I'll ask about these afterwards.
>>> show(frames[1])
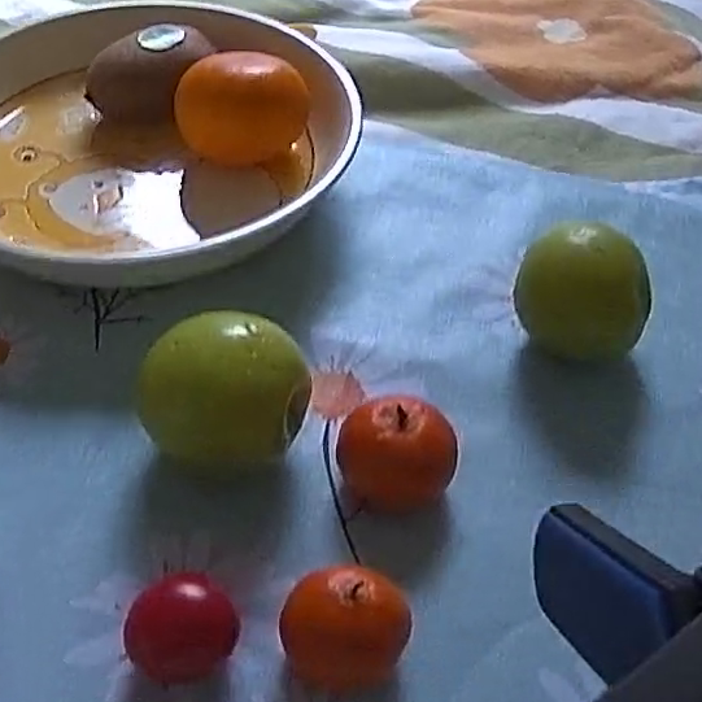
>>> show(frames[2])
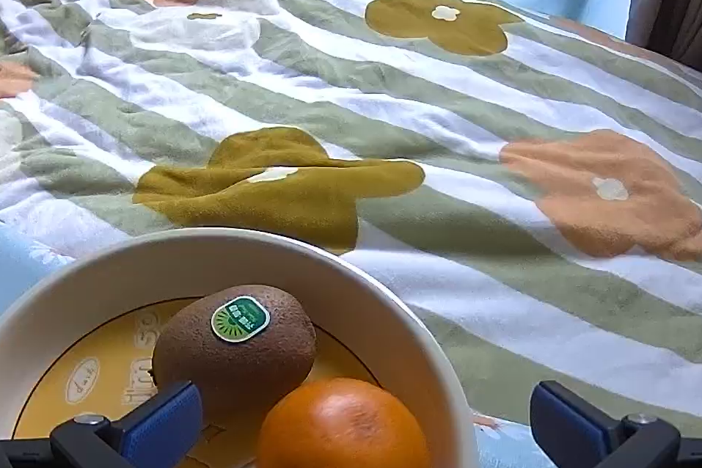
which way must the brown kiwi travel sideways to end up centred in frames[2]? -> right
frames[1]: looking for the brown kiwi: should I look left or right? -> left
